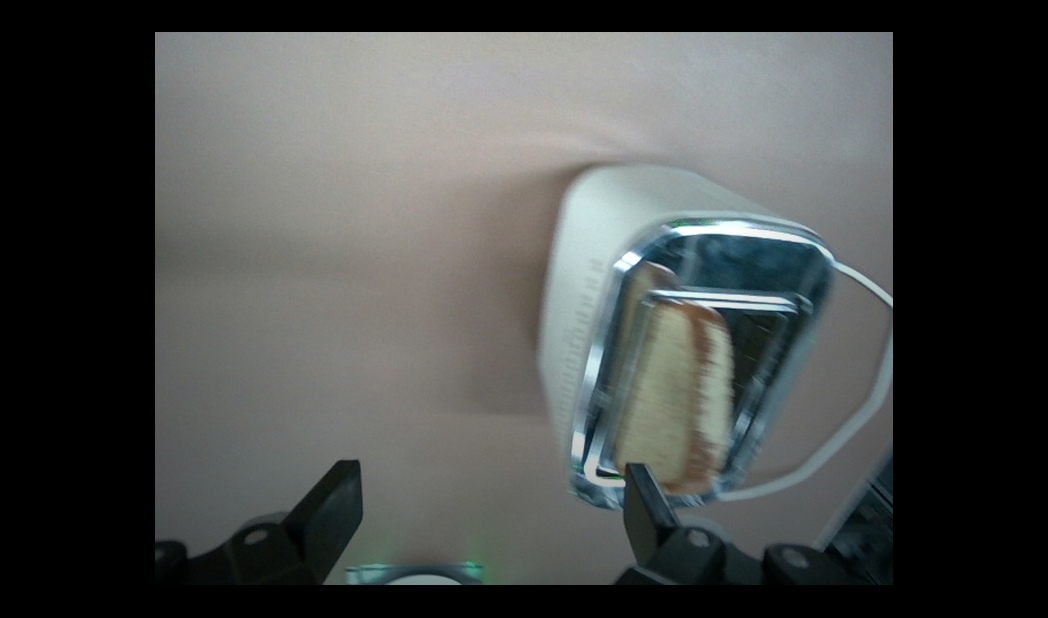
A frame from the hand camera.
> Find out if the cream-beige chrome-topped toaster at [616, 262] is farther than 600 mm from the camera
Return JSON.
{"answer": false}
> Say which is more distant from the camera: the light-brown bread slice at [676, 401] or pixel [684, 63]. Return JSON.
{"answer": "pixel [684, 63]"}
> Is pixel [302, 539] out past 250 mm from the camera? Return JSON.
{"answer": false}
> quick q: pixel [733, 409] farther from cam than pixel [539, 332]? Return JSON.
{"answer": false}
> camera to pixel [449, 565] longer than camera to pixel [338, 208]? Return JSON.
{"answer": true}
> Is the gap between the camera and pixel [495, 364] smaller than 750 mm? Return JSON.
{"answer": true}
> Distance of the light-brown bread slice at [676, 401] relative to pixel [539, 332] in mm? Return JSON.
{"answer_mm": 243}
